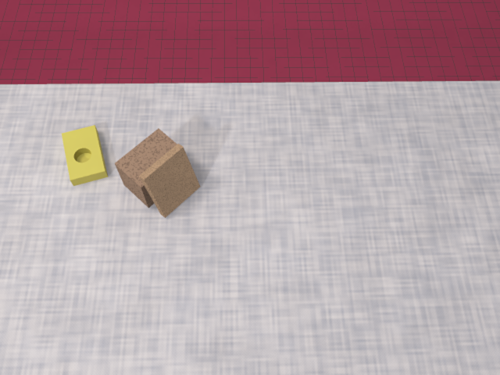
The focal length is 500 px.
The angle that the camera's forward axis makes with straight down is 28 degrees.
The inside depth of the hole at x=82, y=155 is 12 mm.
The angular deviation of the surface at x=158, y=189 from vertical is 17 degrees.
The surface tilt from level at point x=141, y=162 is 0 degrees.
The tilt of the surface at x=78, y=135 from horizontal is 0 degrees.
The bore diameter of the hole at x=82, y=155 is 22 mm.
